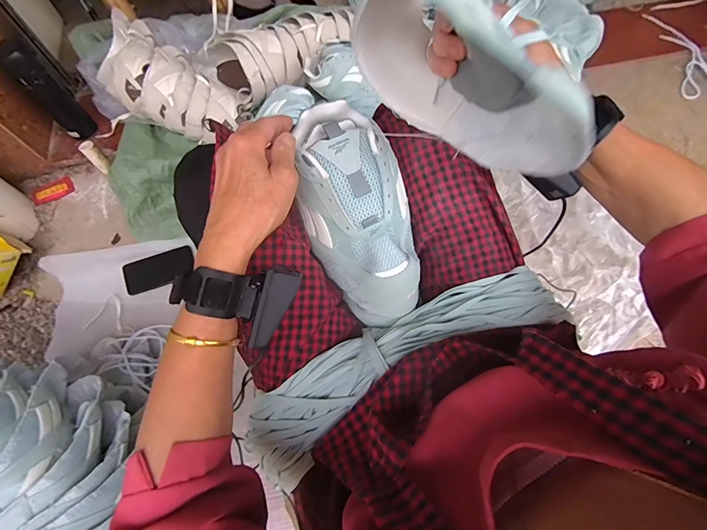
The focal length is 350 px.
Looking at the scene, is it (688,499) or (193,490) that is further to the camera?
(193,490)

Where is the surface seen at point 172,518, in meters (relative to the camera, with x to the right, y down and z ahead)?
(-0.119, 0.166, 0.229)

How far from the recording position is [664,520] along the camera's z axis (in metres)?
0.151

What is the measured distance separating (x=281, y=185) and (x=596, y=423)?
0.882 feet

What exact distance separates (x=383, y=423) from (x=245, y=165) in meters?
0.227

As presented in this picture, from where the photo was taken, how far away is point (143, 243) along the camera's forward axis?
82.2cm

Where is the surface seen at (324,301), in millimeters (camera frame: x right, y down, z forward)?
(-30, 38, 363)

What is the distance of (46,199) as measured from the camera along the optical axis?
33.01 inches

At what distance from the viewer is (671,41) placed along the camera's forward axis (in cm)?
98.2

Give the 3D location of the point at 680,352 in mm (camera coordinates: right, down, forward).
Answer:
(208, 56, 223)

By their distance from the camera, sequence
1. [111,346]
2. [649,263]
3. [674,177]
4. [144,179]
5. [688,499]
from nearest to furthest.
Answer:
[688,499], [674,177], [649,263], [111,346], [144,179]

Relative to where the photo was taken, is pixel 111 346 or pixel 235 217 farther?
pixel 111 346

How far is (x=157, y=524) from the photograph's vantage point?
22.7cm

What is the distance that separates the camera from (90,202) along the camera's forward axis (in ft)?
2.769

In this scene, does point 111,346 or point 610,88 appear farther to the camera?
point 610,88

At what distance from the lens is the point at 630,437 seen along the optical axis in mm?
189

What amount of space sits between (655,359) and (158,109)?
90.8 centimetres

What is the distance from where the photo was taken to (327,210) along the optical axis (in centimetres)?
35.4

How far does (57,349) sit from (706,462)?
1.024 meters

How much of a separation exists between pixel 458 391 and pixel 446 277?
159 millimetres

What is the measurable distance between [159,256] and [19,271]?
0.338m

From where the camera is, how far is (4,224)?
0.772m

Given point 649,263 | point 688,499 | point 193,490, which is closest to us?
point 688,499
